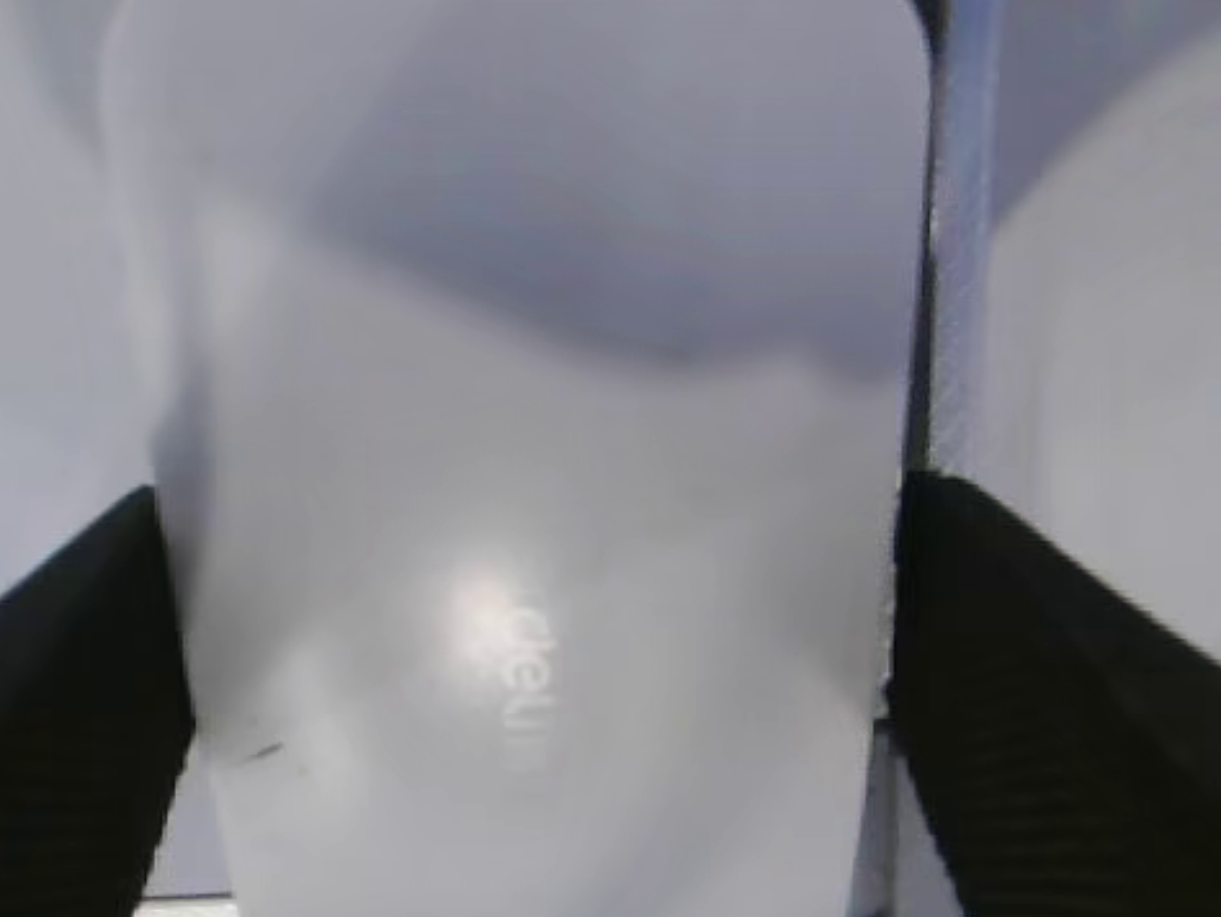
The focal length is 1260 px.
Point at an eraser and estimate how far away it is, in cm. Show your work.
Position in the image: (524, 372)
Edges: (163, 425), (902, 425)
Size in pixels = 902 - 163 = 739 px
Physical size ≈ 6.1 cm
Depth = focal length × physical size / size in pixels = 1260 × 6.1 / 739 = 10.4 cm
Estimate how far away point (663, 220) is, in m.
0.098
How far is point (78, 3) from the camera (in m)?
0.130
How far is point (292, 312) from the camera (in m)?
0.100
